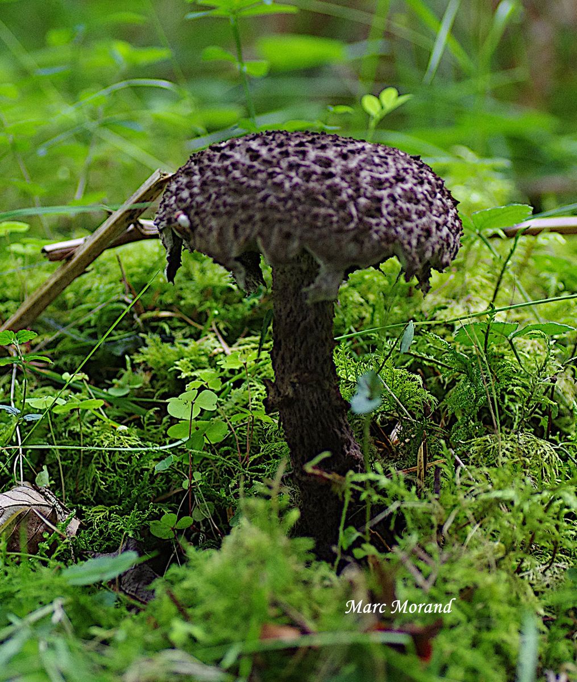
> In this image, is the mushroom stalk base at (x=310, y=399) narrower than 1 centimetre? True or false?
false
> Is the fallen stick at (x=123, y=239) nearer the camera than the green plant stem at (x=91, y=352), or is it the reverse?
The green plant stem is closer to the camera.
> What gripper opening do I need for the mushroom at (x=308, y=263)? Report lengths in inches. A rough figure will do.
It's about 3 inches across.
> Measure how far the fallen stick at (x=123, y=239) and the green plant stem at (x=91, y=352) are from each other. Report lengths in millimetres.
Around 68 millimetres.
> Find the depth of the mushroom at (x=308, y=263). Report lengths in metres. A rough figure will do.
It's 0.25 metres away.
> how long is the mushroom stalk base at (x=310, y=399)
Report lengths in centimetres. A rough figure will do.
Roughly 9 centimetres at its longest.
